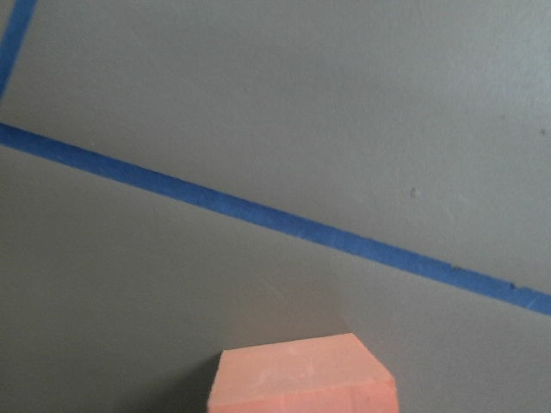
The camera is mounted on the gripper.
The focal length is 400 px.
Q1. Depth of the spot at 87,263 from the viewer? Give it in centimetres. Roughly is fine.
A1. 19 centimetres.

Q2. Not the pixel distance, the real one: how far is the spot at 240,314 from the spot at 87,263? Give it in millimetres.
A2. 75 millimetres.

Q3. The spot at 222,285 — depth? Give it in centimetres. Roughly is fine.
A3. 19 centimetres.

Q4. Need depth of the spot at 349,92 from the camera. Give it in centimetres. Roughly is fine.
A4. 19 centimetres.

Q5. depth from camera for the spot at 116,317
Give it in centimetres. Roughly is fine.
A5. 18 centimetres.

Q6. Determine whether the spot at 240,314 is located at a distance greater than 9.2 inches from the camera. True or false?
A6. False.

